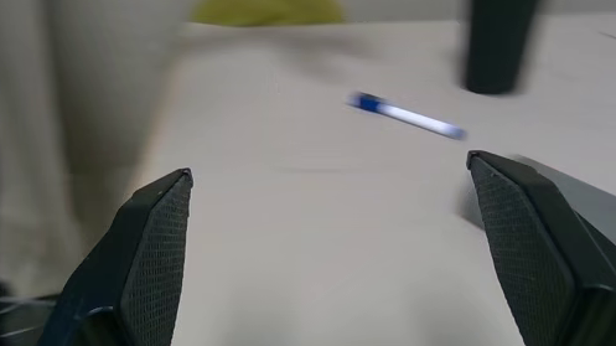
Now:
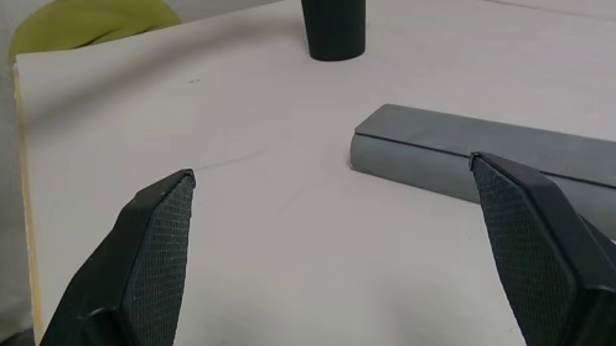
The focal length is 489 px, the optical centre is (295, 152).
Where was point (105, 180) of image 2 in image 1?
[218, 154]
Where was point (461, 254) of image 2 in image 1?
hidden
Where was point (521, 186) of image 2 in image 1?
on the gripper
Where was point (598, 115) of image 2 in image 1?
out of view
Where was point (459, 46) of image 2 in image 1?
out of view
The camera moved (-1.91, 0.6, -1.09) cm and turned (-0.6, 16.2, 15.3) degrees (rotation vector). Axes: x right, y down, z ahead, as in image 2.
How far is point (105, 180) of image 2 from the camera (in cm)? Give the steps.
In image 1: (218, 154)
Lens distortion: small
Without the rotation = (218, 154) rotated by (0.6, -16.2, -15.3) degrees = (70, 191)
Shift in x = 70 − 105 = -35 px
Pixels from centre = 70 − 295 = -225 px
Depth = (focal length × move right − pixels from centre × move ahead) / shift = (489 × (-1.91) − (-225) × (-1.09)) / (-35) = (-933.99 − 245.25) / (-35) = -1179.24 / (-35) = 33.7 cm
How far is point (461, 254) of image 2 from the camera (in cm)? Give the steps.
In image 1: hidden, so can't triangulate
Estimated depth ≈ 24.4 cm
